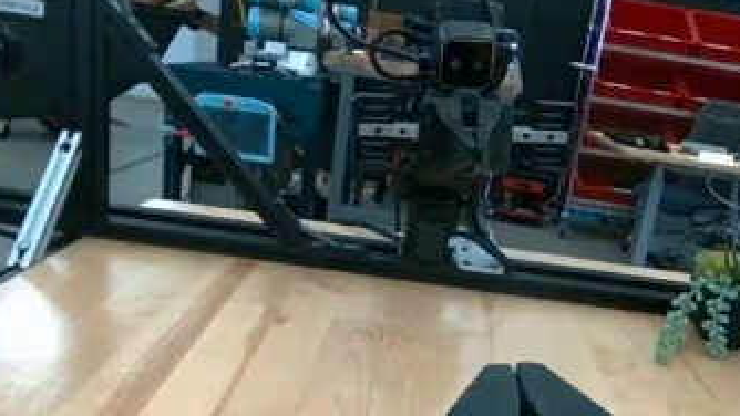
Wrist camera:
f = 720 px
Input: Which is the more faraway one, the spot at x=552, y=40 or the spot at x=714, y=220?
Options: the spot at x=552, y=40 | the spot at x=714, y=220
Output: the spot at x=552, y=40
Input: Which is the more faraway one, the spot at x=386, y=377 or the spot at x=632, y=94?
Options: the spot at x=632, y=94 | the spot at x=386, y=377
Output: the spot at x=632, y=94
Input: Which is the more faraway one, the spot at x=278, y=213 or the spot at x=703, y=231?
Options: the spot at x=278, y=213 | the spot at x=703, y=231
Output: the spot at x=703, y=231
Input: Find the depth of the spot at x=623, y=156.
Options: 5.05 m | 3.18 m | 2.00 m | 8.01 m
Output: 3.18 m
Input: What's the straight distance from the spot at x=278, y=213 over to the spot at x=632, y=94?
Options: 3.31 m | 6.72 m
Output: 3.31 m
